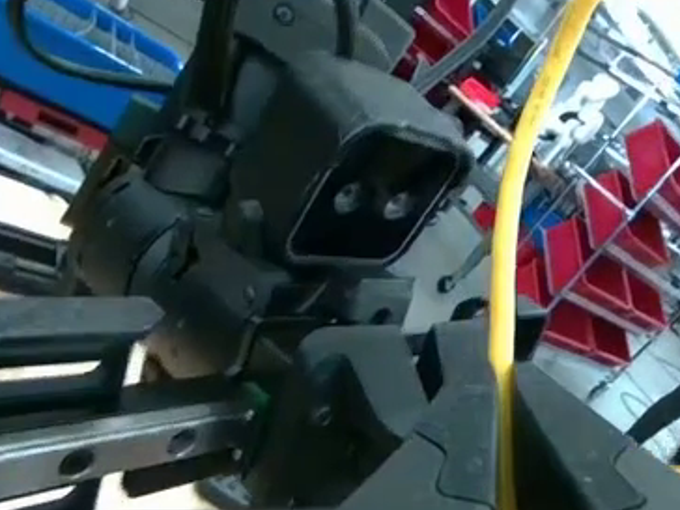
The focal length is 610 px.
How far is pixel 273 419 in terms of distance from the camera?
13.6 cm

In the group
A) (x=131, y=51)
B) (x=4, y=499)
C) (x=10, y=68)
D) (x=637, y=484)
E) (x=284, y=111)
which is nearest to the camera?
(x=637, y=484)

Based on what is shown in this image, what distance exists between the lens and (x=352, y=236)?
0.17 metres

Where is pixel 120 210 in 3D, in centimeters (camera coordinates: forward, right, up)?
(22.1, -7.2, 1.5)

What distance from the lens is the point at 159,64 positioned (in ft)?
6.96

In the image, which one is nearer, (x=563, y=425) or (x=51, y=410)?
(x=563, y=425)

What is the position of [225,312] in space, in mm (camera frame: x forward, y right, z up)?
(163, -29, -15)

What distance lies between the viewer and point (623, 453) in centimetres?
6.6

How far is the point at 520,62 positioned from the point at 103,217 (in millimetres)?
4985

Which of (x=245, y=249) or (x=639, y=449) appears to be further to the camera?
(x=245, y=249)

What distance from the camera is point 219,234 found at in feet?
0.59

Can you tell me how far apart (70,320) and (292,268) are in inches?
2.45

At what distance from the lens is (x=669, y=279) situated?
128.58 inches

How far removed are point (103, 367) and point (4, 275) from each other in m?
0.50

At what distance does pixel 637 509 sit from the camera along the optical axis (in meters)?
0.05

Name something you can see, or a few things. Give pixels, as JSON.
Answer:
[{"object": "yellow cord", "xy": [503, 325]}]

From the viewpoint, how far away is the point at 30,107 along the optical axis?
77.13 inches

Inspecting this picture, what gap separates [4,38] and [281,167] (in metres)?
1.91
